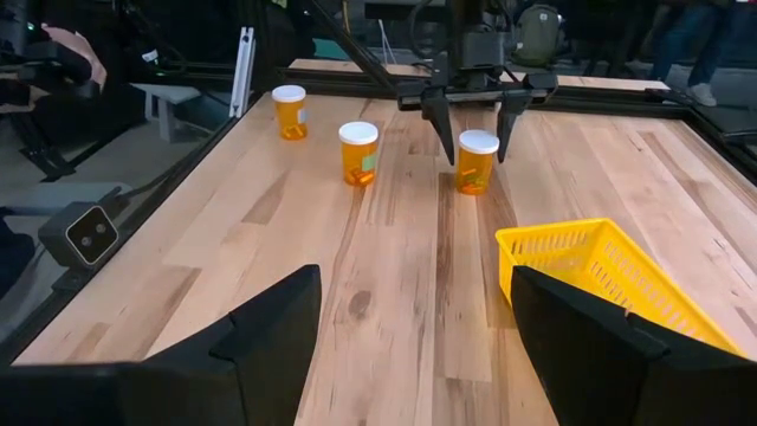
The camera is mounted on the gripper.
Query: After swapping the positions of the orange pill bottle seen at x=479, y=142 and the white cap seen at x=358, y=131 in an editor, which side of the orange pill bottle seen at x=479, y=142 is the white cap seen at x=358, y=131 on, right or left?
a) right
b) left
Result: a
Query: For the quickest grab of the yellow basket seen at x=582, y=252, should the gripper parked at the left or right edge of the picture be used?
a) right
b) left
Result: a
